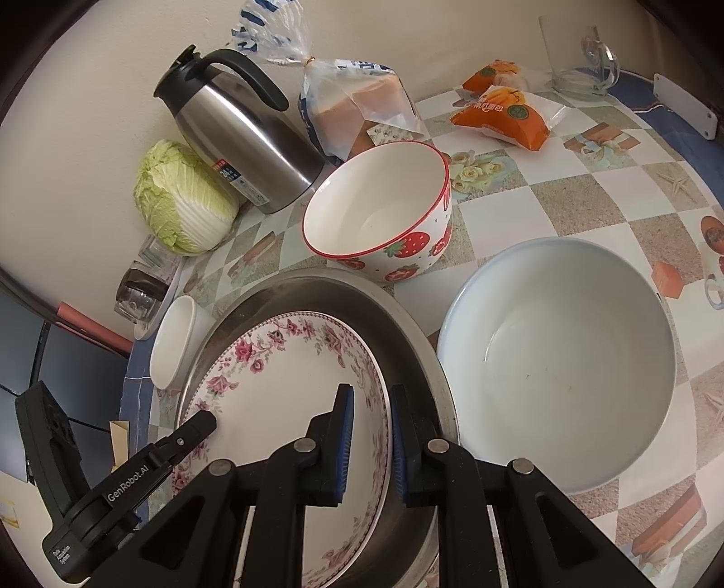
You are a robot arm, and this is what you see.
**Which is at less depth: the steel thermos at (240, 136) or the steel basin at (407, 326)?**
the steel basin

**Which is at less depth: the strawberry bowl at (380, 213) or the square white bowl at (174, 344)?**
the strawberry bowl

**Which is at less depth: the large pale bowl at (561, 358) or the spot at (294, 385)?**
the large pale bowl at (561, 358)

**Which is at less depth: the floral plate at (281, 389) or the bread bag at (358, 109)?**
the floral plate

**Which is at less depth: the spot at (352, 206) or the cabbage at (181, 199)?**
the spot at (352, 206)

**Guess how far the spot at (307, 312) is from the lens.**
17.0 centimeters

